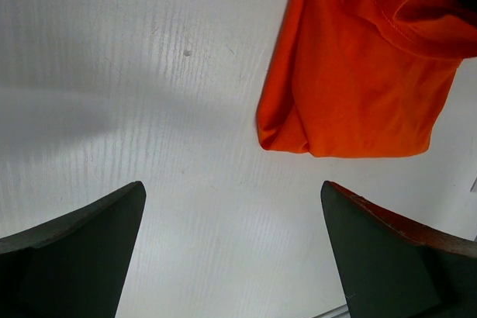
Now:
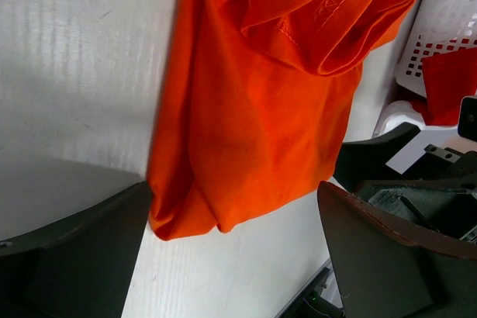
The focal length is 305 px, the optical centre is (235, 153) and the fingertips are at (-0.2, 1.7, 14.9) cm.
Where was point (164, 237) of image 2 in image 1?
[266, 147]
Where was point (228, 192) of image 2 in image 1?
[318, 116]
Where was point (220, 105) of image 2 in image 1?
[317, 48]
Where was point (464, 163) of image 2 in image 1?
out of view
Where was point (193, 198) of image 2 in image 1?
[291, 119]
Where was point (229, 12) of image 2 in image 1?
out of view
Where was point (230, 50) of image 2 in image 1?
[328, 11]
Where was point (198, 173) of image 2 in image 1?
[297, 97]
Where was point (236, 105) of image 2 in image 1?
[330, 49]
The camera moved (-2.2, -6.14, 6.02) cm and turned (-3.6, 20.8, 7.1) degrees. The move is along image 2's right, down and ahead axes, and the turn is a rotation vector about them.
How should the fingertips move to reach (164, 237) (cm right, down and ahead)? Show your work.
Same point in image 1: (266, 147)
Lens distortion: small
With the camera's turn undone = (266, 147) rotated by (3.6, -20.8, -7.1) degrees = (151, 130)
Parallax in y = 130 - 237 = -107 px
Pixels from centre = 130 - 153 = -23 px
Depth = (focal length * move down - pixels from centre * move ahead) / parallax = (305 * (-6.14) - (-23) * 6.02) / (-107) = (-1872.7 - (-138.46)) / (-107) = -1734.24 / (-107) = 16.2 cm
Right of the camera = (x - centre x) * depth / focal length = (164 - 235) * 16.2 / 305 = -3.8 cm
Down from the camera = (y - centre y) * depth / focal length = (237 - 153) * 16.2 / 305 = 4.5 cm
From the fingertips = (right, down, depth) - fingertips = (-3.8, 4.5, 16.2) - (-0.2, 1.7, 14.9) = (-3.6, 2.8, 1.3) cm
Between the fingers? no
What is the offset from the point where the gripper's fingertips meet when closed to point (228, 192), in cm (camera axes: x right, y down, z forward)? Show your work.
Same point in image 1: (318, 116)
Lens distortion: small
With the camera's turn undone = (318, 116) rotated by (3.6, -20.8, -7.1) degrees = (199, 95)
Parallax in y = 95 - 192 = -97 px
Pixels from centre = 95 - 153 = -58 px
Depth = (focal length * move down - pixels from centre * move ahead) / parallax = (305 * (-6.14) - (-58) * 6.02) / (-97) = (-1872.7 - (-349.16)) / (-97) = -1523.54 / (-97) = 15.7 cm
Right of the camera = (x - centre x) * depth / focal length = (228 - 235) * 15.7 / 305 = -0.4 cm
Down from the camera = (y - centre y) * depth / focal length = (192 - 153) * 15.7 / 305 = 2.0 cm
From the fingertips = (right, down, depth) - fingertips = (-0.4, 2.0, 15.7) - (-0.2, 1.7, 14.9) = (-0.2, 0.3, 0.8) cm
Between the fingers? yes
